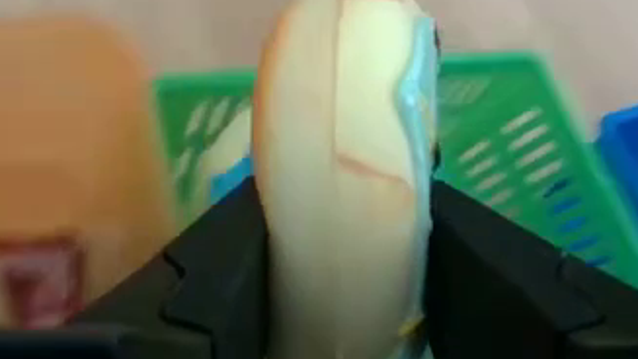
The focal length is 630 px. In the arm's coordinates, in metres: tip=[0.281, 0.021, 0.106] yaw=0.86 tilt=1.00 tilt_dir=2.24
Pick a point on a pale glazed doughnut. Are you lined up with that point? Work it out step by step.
Pale glazed doughnut: pixel (346, 159)
Where the gripper would land if it went straight down: (337, 197)
Error right in the picture ≈ -0.010 m
Error up in the picture ≈ -0.008 m (measured in the arm's xy plane; from this camera angle, the point appears above the landing spot)
Picture right, in the arm's axes = (cos(yaw), sin(yaw)) = (cos(0.86), sin(0.86)) = (0.652, 0.758)
Picture up, in the arm's axes = (-sin(yaw), cos(yaw)) = (-0.758, 0.652)
Move = error right × picture right + error up × picture up = -0.010 × (0.652, 0.758) + (-0.008) × (-0.758, 0.652) = (0.000, -0.013) m
Goal = tip + move = (0.281, 0.021) + (0.000, -0.013) = (0.281, 0.008) m
Length of the move = √(0.000² + (-0.013)²) = 0.013 m
Lined up (within 0.02 m)? 0.013 < 0.02, so yes
